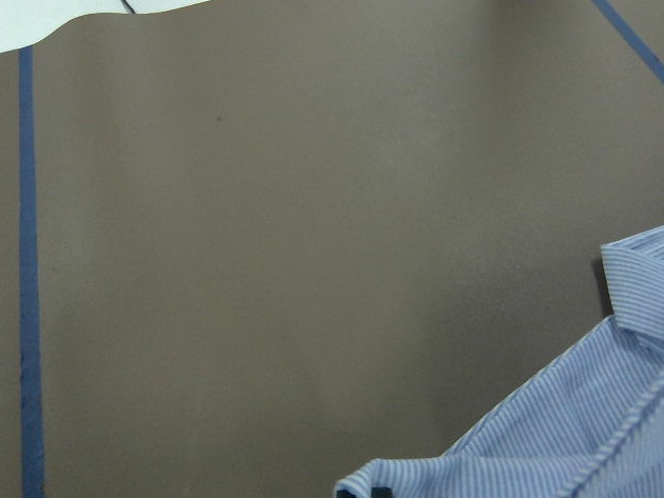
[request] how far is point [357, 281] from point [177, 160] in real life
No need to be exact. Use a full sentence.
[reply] The distance separating point [177, 160] and point [357, 281] is roughly 5 inches.
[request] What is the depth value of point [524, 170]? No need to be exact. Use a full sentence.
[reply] The depth of point [524, 170] is 11 inches.
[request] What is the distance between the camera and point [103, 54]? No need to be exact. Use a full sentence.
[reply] Along the camera's viewing axis, point [103, 54] is 13 inches out.
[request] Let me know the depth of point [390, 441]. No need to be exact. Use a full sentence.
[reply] Along the camera's viewing axis, point [390, 441] is 9 inches out.
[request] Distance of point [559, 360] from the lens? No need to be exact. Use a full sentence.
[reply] From where the picture was taken, point [559, 360] is about 9 inches away.
